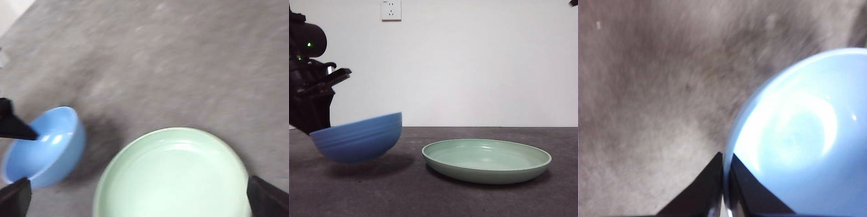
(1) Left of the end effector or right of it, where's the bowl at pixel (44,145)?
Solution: left
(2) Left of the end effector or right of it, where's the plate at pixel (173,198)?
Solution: right
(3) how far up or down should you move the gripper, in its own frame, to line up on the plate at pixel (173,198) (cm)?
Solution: down by 17.3
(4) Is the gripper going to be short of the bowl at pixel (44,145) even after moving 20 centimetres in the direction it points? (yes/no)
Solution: Yes.
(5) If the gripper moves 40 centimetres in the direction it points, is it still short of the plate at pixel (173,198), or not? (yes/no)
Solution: No.
